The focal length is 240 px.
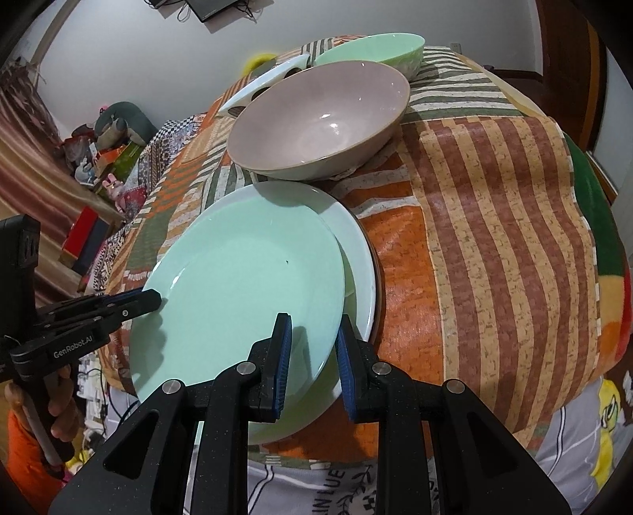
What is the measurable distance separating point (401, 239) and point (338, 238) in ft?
0.139

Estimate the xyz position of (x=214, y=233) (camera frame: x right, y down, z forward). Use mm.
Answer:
(-82, -26, 198)

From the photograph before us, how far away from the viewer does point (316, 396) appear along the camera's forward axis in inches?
4.31

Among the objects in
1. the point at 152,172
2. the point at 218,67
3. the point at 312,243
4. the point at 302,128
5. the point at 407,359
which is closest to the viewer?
the point at 407,359

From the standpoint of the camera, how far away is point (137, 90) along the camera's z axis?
3.478 feet

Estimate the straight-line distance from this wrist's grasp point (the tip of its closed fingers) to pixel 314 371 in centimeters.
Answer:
2.9

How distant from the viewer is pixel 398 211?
0.509ft

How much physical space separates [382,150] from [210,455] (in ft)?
0.623

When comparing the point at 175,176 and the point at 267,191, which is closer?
the point at 267,191

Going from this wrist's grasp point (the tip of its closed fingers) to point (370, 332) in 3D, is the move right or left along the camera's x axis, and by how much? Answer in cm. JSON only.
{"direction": "right", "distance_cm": 3.0}

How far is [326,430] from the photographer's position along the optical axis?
0.122m

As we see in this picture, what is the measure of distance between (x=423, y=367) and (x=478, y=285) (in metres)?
0.056

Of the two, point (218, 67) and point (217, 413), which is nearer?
point (217, 413)

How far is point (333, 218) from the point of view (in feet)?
0.503

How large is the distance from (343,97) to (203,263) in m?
0.203

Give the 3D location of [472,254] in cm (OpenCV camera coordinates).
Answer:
(9.9, -0.5, 12.6)

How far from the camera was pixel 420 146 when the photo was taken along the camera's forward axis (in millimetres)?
145

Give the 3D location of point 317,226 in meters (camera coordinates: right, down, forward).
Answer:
(0.005, -0.023, 0.149)

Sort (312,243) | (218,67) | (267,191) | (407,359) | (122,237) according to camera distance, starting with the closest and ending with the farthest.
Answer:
(407,359) → (312,243) → (267,191) → (122,237) → (218,67)

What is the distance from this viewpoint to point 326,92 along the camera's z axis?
0.203m

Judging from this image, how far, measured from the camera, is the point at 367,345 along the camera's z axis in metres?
0.094

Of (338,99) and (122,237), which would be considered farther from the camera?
(122,237)

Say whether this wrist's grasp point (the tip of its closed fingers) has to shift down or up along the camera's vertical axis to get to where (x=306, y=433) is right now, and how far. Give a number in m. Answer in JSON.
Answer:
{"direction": "down", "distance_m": 0.070}

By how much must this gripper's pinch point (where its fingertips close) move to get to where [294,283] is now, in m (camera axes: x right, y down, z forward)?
(-0.010, -0.024, 0.022)

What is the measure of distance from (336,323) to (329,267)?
0.034 m

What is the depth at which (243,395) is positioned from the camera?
0.223 feet

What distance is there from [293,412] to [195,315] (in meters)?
0.109
